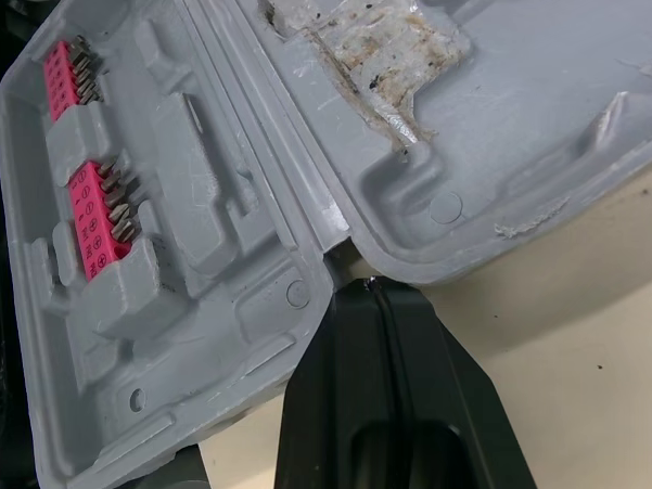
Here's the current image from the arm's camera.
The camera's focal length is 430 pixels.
Query: What's the camera depth reading for the spot at <419, 243>? Write numbers in words.
Result: Four inches
Query: Distance of the spot at <496, 299> from the lens? Write numbers in words.
Result: Four inches
Query: I want to know how far the spot at <419, 243> is from the spot at <496, 299>. Write numbers in words.
Result: One inch
Query: What's the straight distance from the spot at <116, 475> over to the spot at <390, 211>? Write numbers in words.
Result: Four inches
Query: distance camera the spot at <111, 439>
Write numbers in words.
Result: Six inches
